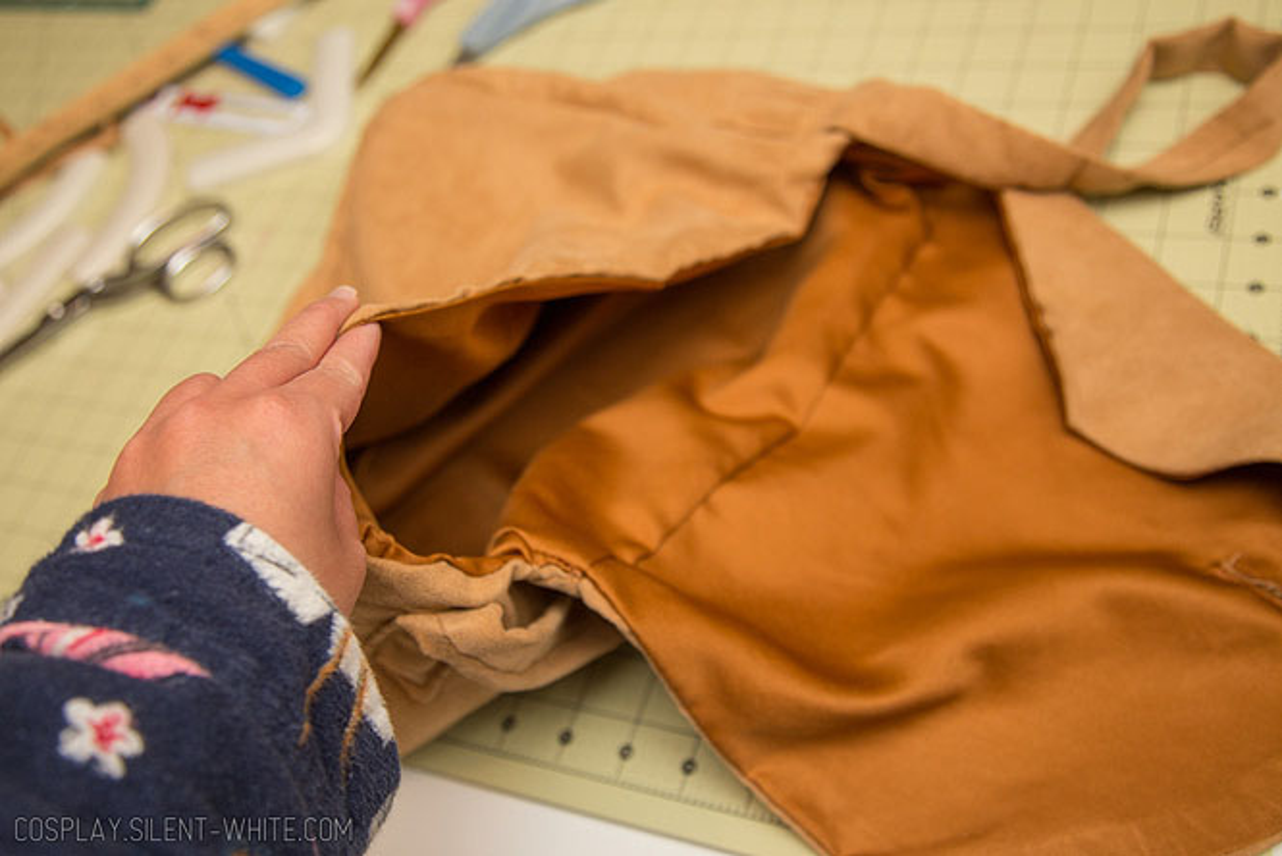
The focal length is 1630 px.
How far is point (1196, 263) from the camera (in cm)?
71.7
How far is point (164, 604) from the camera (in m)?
0.485
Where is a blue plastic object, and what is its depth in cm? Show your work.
Location: (261, 70)
Edge pixels: (218, 51), (305, 91)
Span in pixels = sqrt((305 - 218)**2 + (91 - 51)**2) = 96 px
Real span ~ 6.0 cm
Depth = focal length * real span / span in pixels = 1630 * 6.0 / 96 = 101.9 cm
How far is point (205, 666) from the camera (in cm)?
48.2
